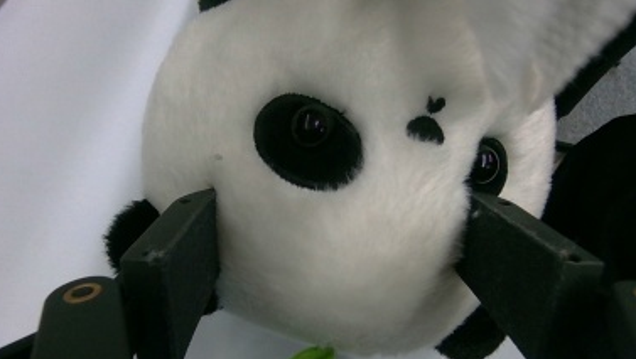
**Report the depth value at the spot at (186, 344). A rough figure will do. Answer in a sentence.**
It's roughly 3 inches from the lens.

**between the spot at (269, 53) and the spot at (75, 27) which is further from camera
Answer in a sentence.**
The spot at (75, 27) is the more distant one.

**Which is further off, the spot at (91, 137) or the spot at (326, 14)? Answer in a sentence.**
The more distant is the spot at (91, 137).

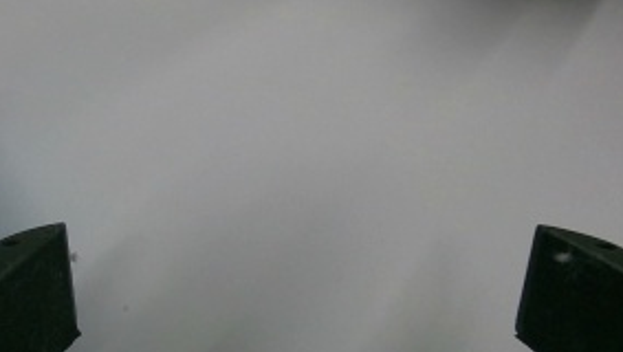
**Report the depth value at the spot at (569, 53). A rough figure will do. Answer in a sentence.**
It's roughly 9 inches from the lens.

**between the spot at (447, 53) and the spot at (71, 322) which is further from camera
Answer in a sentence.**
The spot at (447, 53) is the more distant one.

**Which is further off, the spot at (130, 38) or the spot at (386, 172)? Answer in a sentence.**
The more distant is the spot at (130, 38).

